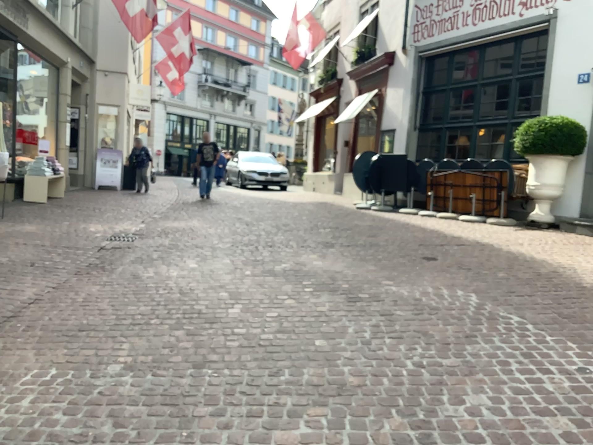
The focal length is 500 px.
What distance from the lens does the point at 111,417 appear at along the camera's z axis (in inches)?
92.9

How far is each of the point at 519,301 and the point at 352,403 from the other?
222cm

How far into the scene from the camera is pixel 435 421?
232cm

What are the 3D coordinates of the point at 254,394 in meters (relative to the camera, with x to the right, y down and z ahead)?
(-0.19, 0.88, 2.56)

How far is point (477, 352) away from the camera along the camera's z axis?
3053 millimetres

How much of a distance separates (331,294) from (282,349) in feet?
3.95

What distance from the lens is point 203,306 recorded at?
3906mm

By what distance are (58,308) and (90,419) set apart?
1774mm

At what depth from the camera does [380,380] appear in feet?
8.93

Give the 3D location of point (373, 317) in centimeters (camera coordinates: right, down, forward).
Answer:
(60, 70, 367)

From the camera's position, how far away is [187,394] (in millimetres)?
2566

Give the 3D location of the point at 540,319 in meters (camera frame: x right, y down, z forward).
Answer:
(1.80, 0.70, 3.62)

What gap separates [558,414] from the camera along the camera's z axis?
2.38 metres

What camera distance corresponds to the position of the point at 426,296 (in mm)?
4168

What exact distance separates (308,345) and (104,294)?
6.42ft

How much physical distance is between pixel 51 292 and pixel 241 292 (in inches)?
63.7

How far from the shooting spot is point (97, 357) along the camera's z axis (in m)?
3.01
